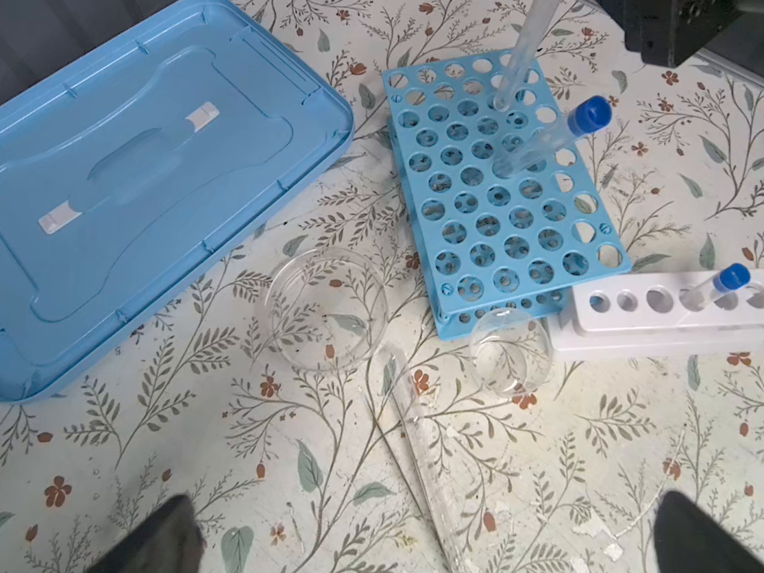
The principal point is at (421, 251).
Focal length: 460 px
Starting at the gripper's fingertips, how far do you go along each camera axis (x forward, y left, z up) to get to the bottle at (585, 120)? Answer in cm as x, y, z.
(14.0, -8.2, 11.5)
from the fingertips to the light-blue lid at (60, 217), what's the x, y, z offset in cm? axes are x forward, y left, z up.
(28.1, 29.6, 8.0)
